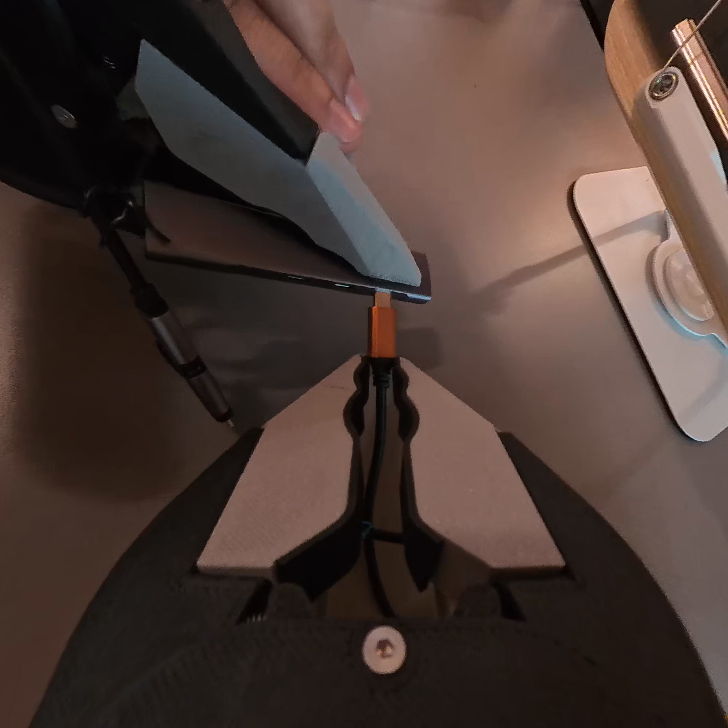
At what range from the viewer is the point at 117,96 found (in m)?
0.113

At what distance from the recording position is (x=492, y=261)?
24.5 cm

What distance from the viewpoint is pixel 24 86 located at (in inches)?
3.96

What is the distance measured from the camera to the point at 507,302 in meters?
0.239

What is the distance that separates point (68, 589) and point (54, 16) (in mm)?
163

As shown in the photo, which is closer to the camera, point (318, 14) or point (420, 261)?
point (318, 14)

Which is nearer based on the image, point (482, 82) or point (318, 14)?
point (318, 14)

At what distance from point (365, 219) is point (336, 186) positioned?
0.015 metres

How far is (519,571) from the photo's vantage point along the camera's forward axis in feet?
0.195

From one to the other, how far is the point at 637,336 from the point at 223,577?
31.3 cm

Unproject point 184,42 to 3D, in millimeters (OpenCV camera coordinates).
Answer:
(-39, -70, 90)

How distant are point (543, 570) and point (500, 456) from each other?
1.10 inches

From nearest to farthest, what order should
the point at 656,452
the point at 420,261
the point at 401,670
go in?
the point at 401,670
the point at 420,261
the point at 656,452

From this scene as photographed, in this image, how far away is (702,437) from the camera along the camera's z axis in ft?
0.858

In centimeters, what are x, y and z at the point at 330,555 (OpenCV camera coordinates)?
(-0.6, 3.6, 6.7)

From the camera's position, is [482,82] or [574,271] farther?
[482,82]

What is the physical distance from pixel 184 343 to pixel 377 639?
106 millimetres

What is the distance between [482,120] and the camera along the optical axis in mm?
280

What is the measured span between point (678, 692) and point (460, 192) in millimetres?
261

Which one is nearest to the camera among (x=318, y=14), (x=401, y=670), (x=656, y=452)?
(x=401, y=670)

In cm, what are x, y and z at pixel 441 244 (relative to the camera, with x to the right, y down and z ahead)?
(4.9, -7.2, 23.5)

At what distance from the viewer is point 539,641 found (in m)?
0.046

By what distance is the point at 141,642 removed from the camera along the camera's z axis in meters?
0.052
